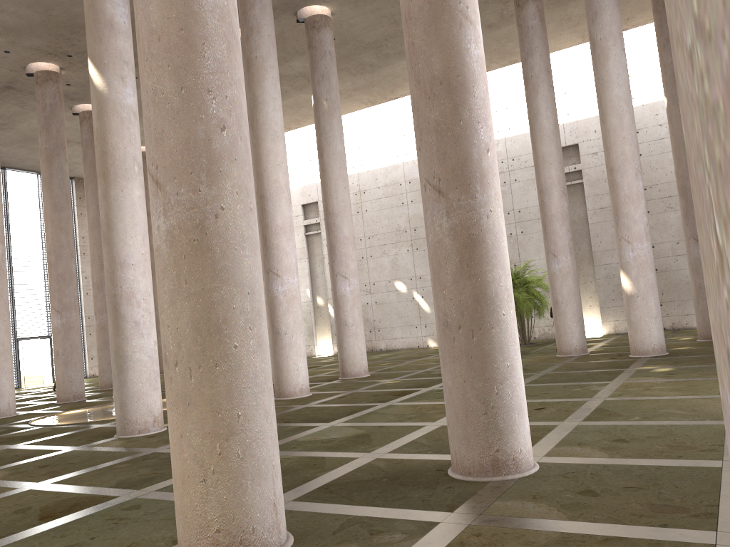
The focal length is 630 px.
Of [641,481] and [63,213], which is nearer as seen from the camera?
[641,481]

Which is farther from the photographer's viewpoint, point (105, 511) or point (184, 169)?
point (105, 511)

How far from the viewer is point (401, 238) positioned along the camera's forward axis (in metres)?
27.9

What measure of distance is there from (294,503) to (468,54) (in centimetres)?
457

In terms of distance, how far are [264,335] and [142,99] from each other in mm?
2020

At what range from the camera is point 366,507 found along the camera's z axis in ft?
17.8

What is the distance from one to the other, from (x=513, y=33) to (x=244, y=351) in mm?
19522

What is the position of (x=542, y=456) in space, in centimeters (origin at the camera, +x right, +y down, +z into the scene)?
(183, 190, 654)

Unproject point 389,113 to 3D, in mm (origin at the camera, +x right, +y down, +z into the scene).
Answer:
(1109, -7215, 28502)

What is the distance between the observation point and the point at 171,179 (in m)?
4.57

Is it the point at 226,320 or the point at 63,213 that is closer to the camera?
the point at 226,320

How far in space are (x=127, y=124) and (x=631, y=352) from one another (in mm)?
12342

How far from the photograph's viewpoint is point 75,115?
78.1ft

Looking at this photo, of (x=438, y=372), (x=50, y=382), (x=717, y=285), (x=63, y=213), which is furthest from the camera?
(x=50, y=382)

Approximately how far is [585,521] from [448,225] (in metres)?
2.83

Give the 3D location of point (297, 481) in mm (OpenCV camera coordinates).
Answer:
(-700, 2167, 6570)

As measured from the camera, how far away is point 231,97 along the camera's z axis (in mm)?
4761

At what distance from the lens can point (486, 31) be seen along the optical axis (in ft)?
68.0

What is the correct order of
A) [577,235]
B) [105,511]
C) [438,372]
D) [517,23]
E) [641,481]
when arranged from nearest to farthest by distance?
1. [641,481]
2. [105,511]
3. [438,372]
4. [517,23]
5. [577,235]

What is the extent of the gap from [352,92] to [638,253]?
1390 cm

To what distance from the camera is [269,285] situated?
14.2m

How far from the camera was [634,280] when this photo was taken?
15132 mm

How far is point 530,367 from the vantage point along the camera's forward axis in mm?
15176
